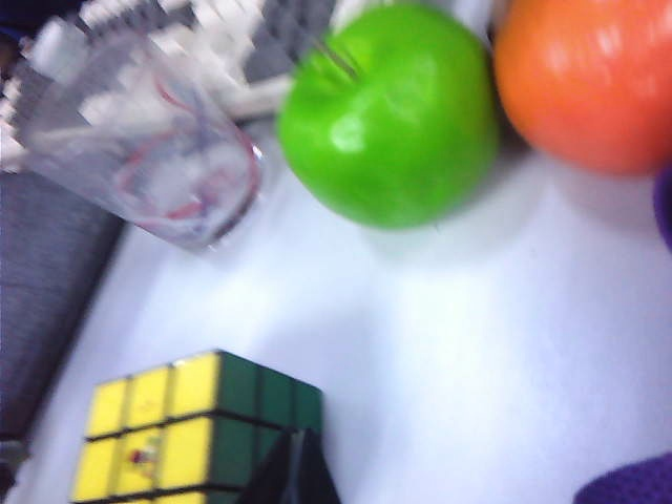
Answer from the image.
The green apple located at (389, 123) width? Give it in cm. 7.4
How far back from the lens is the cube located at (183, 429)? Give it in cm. 13.8
